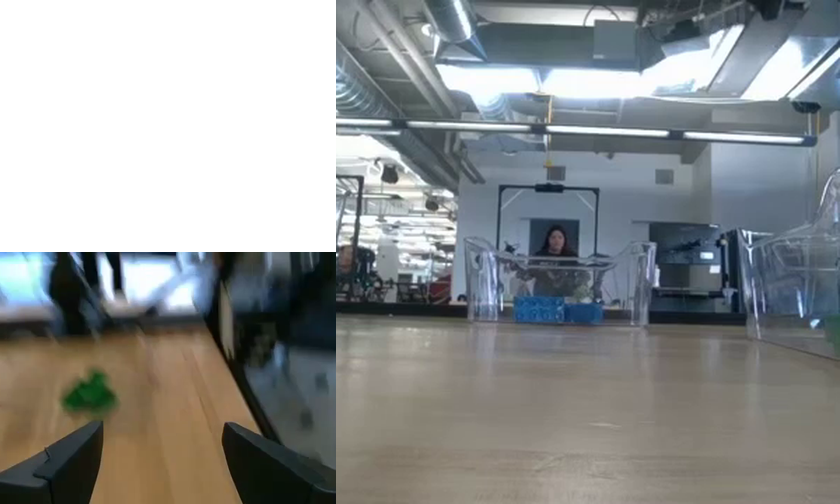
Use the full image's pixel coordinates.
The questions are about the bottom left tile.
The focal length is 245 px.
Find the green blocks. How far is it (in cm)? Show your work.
Location: (90, 393)
Endpoints: (75, 382), (106, 414)
Span in pixels = sqrt((106 - 75)^2 + (414 - 382)^2) = 45 px
Physical span: about 9.4 cm
Depth = focal length * physical span / span in pixels = 245 * 9.4 / 45 = 51.2 cm
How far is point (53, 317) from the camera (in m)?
0.693
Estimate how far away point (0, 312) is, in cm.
71.0
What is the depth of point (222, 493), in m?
0.397
